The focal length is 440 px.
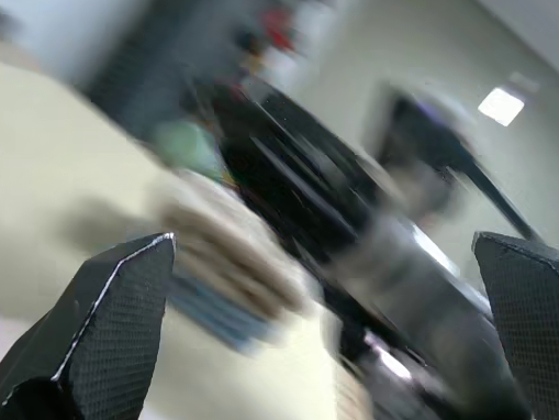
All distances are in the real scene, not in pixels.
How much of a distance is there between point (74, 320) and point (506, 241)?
85 millimetres

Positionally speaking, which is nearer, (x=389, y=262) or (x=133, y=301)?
(x=133, y=301)

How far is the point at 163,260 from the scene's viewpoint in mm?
99

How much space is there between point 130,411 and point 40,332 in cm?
2.3

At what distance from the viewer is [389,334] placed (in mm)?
220

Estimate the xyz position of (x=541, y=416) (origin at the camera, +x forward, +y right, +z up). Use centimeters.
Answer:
(7.5, 4.6, -3.6)

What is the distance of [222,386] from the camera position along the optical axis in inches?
12.47

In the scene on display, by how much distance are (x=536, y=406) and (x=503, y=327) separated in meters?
0.017

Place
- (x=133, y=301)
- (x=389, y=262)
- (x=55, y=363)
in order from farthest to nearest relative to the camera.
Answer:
(x=389, y=262)
(x=133, y=301)
(x=55, y=363)

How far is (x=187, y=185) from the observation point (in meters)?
0.409

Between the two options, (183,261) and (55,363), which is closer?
(55,363)

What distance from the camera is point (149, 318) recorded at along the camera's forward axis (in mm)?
88

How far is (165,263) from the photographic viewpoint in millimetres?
100

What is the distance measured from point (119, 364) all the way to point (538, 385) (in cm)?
7.4

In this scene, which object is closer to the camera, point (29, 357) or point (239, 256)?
point (29, 357)

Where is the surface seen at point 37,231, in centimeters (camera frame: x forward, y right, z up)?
(31.7, -17.7, -1.6)

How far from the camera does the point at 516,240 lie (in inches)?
3.61

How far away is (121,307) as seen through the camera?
0.074 m

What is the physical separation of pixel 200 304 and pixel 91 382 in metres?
0.320

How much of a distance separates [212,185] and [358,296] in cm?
27.0

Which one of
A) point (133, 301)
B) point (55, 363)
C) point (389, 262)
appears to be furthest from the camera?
point (389, 262)

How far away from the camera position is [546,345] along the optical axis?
0.243 feet

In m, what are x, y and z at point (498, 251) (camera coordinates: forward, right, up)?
(0.093, 0.048, -0.009)
